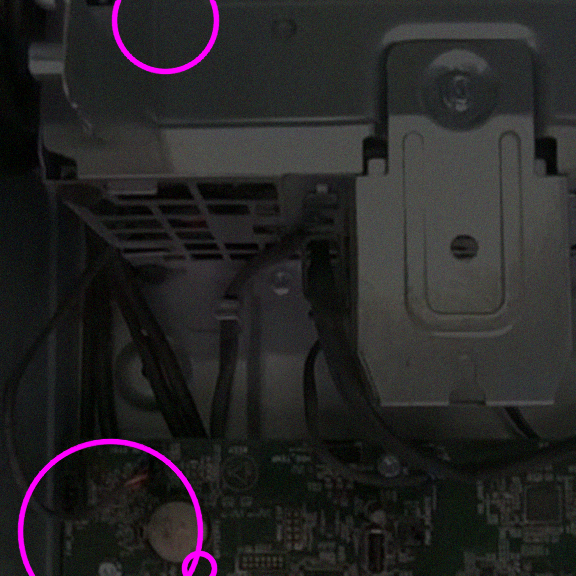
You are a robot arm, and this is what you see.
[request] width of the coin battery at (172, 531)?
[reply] approx. 2 centimeters
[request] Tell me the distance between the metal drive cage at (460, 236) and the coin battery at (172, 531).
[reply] approx. 13 centimeters
